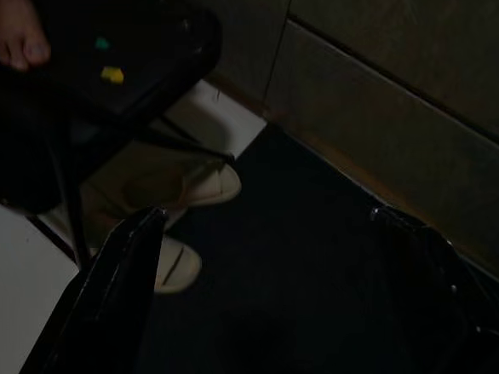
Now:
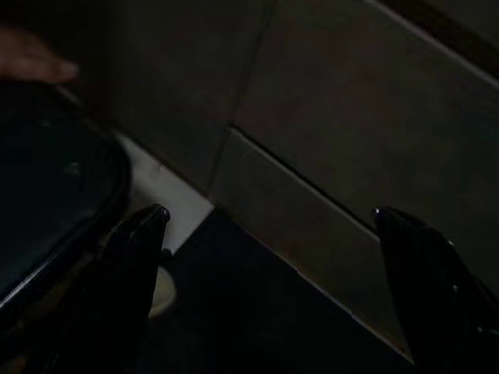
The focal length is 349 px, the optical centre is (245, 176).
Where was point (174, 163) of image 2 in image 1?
[233, 86]
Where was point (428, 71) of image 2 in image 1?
out of view
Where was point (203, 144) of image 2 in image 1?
[260, 53]
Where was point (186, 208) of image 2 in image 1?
[244, 124]
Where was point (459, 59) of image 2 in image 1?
out of view
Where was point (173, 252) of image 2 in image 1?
[236, 158]
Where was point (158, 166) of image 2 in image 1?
[218, 93]
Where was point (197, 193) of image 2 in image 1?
[253, 113]
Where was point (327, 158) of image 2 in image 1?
[358, 31]
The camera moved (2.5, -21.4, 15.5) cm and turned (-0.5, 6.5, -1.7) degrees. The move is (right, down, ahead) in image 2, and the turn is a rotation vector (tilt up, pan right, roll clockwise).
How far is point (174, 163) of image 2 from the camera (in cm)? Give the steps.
Match in image 1: (233, 86)
Lens distortion: small
Corrected for the turn = (233, 86) rotated by (0.5, -6.5, 1.7) degrees = (196, 81)
Disparity in y = 81 - 163 = -82 px
Pixels from centre = 81 - 176 = -95 px
Depth = (focal length * move down - pixels from centre * move ahead) / disparity = (349 * (-21.4) - (-95) * 15.5) / (-82) = (-7468.6 - (-1472.5)) / (-82) = -5996.1 / (-82) = 73.1 cm
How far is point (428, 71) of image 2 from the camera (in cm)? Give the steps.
Match in image 1: out of view, so can't triangulate
Estimated depth ≈ 28.3 cm
